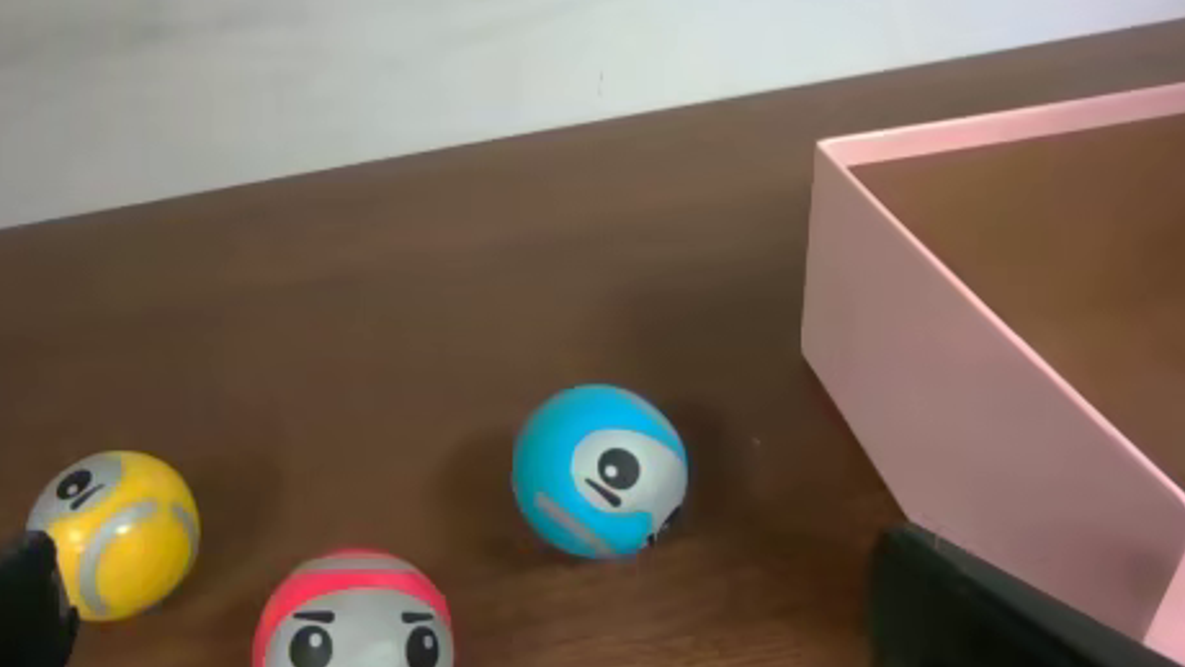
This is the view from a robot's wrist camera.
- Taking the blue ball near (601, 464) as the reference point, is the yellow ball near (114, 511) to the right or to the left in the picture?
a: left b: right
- a
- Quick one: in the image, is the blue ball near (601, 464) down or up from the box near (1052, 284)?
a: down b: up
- a
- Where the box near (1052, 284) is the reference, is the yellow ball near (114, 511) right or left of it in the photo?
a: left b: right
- a
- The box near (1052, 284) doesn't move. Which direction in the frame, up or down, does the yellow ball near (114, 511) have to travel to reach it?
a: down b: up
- b
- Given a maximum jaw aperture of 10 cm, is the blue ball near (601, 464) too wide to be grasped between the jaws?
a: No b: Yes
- a
